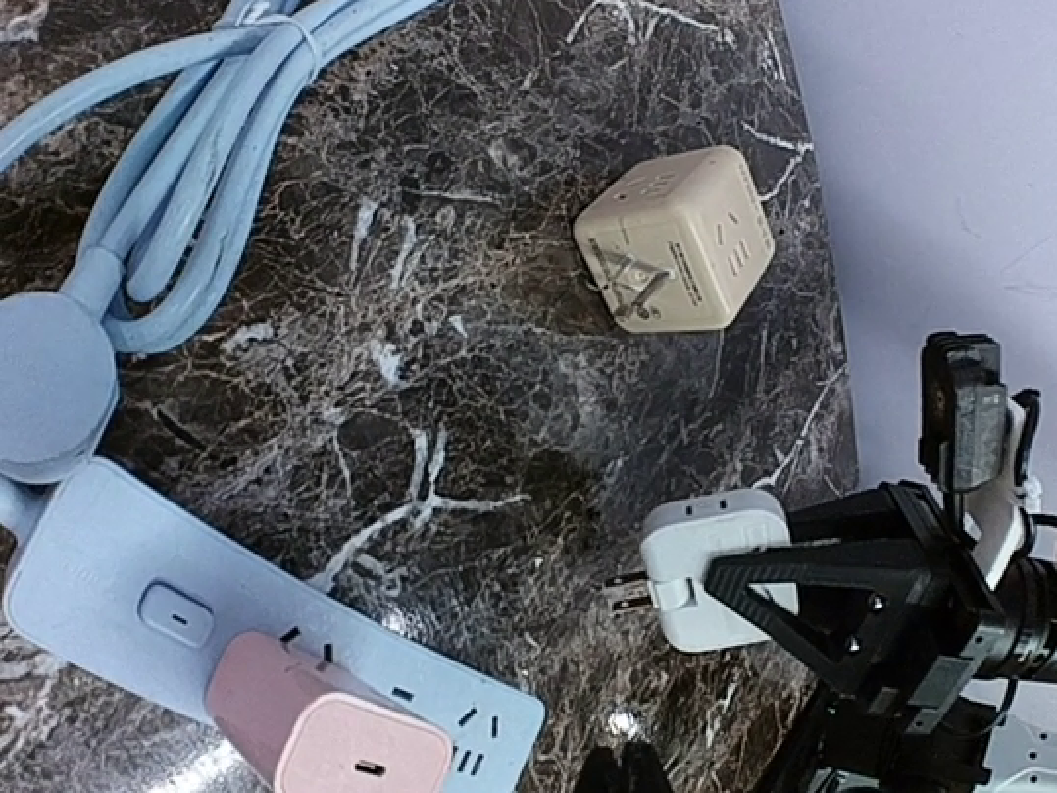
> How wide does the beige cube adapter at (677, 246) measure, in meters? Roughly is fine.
0.07
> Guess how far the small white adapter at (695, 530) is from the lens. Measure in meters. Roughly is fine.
0.24
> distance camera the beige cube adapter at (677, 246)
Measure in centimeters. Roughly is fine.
24
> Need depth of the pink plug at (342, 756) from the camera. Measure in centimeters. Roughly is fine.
11
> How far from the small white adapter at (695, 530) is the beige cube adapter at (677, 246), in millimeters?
104
